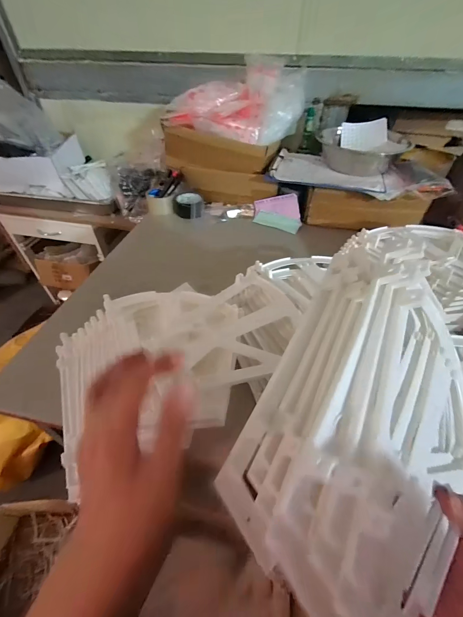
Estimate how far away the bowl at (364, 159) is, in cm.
75.3
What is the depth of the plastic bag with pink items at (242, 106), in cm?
76.5
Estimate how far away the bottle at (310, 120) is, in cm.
85.9
